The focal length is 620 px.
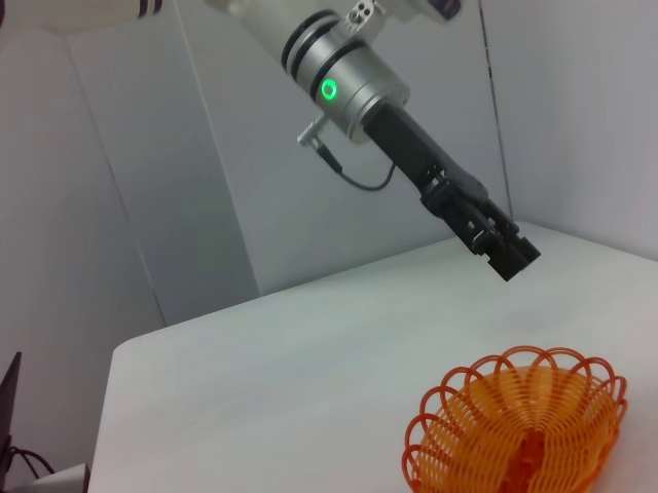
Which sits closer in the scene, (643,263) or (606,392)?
(606,392)

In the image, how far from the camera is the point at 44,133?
3.698ft

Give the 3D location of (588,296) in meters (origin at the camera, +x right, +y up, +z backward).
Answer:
(0.250, -0.047, -0.621)

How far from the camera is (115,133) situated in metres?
1.153

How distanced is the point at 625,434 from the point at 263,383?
12.70 inches

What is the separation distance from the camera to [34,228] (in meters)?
1.160

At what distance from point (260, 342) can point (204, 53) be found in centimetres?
37.0

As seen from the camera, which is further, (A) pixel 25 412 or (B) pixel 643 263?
(A) pixel 25 412

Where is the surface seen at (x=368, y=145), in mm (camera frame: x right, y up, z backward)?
(46, 143, -862)

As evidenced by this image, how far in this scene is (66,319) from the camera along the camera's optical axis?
1212 millimetres

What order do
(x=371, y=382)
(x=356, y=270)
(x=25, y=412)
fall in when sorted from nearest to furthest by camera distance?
(x=371, y=382), (x=356, y=270), (x=25, y=412)

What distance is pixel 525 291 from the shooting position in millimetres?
670

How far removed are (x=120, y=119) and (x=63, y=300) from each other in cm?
36.4

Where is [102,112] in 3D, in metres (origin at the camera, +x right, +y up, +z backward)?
(-0.424, 0.248, -1.140)

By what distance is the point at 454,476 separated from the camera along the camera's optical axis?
384 millimetres

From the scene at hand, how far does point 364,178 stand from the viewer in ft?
2.865

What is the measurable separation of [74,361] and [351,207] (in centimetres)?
70.1

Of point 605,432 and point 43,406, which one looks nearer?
point 605,432

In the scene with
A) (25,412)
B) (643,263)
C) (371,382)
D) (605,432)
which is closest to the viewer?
(605,432)

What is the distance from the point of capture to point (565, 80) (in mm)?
728

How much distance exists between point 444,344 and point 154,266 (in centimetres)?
78.2

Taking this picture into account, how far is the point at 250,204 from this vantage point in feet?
2.785

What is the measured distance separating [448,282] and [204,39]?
42.7 cm
